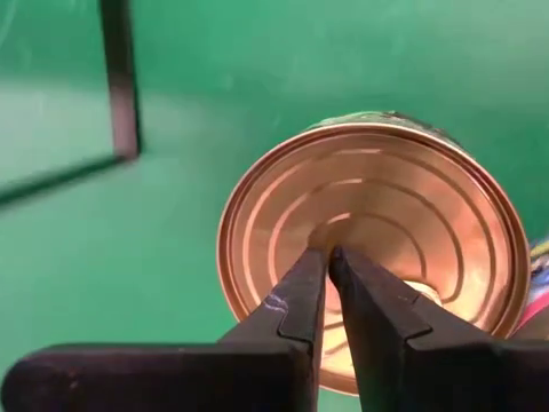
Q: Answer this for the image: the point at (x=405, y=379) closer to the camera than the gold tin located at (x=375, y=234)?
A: Yes.
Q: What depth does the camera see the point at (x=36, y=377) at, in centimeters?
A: 3.6
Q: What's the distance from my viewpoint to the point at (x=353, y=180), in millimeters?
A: 113
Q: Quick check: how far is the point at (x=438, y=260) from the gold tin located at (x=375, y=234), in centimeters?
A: 2.2
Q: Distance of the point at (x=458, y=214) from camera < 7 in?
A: Yes.
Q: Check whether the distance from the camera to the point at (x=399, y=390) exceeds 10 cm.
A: No.
